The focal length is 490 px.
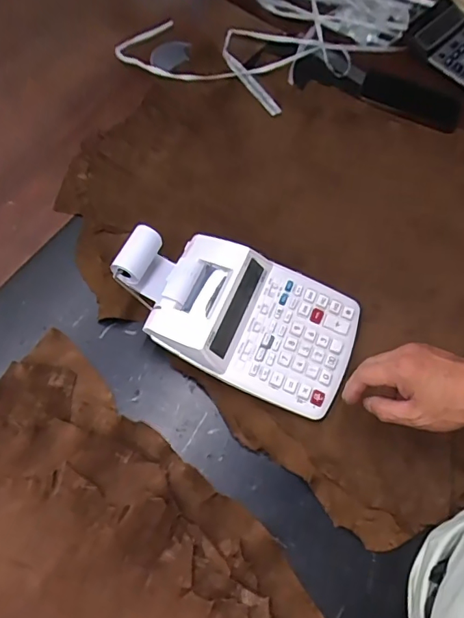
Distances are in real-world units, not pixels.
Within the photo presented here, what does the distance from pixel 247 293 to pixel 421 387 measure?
0.222 metres

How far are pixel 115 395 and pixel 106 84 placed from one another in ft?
1.620

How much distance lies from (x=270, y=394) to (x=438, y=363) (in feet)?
0.585

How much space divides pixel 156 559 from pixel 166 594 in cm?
3.1

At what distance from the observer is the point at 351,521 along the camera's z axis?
0.511m

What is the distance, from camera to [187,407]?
1.801ft

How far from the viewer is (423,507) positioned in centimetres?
51.9

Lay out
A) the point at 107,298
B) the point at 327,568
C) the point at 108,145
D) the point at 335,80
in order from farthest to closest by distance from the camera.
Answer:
1. the point at 335,80
2. the point at 108,145
3. the point at 107,298
4. the point at 327,568

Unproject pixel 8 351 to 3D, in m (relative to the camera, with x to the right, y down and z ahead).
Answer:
(-0.255, 0.049, 0.561)

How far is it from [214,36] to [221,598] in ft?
2.712

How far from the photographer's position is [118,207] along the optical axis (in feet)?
2.182

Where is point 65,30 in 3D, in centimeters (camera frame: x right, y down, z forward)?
(-27.6, -46.3, 81.6)

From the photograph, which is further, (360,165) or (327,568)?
(360,165)

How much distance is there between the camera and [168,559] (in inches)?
18.51

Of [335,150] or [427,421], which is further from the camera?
[335,150]

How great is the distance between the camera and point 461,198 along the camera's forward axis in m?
0.730

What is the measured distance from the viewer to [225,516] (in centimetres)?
50.3

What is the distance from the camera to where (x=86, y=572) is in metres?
0.460

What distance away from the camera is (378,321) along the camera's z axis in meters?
0.618

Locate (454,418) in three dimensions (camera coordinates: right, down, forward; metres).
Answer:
(0.195, 0.096, 0.430)

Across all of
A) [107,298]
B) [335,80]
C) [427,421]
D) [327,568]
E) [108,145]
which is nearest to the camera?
[427,421]

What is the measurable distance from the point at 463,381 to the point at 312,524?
0.216 m

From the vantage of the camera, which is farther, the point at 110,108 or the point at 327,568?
the point at 110,108
